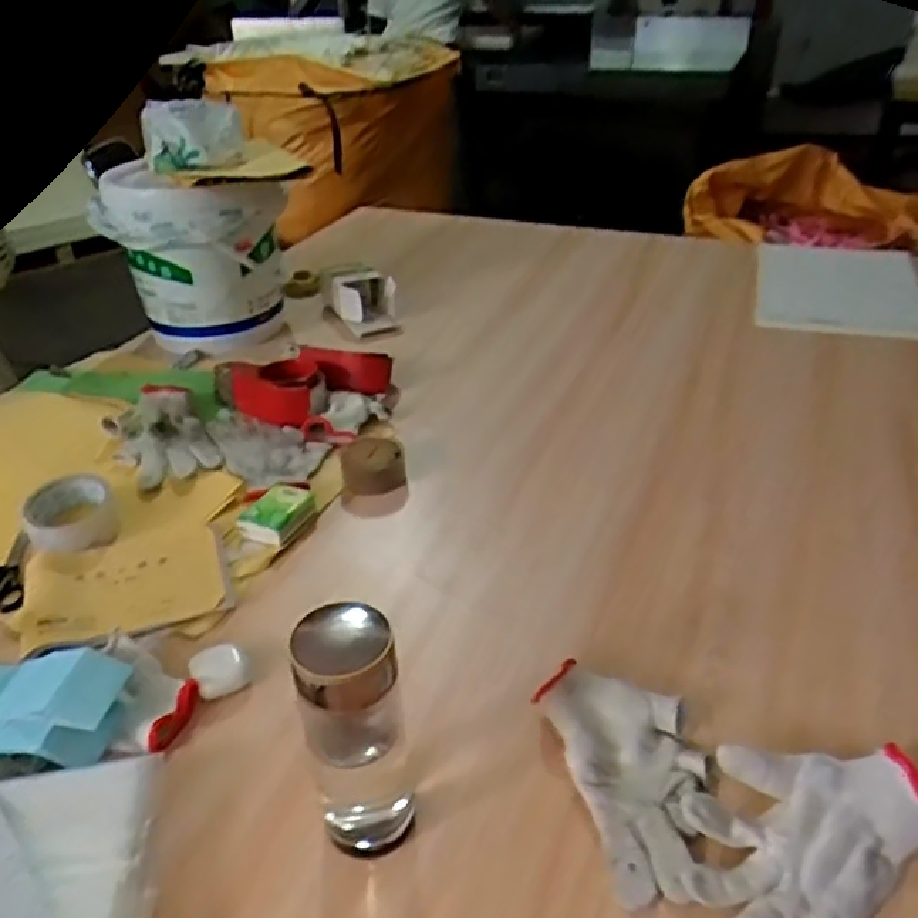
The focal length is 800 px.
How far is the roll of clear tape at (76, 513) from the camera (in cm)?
84.2
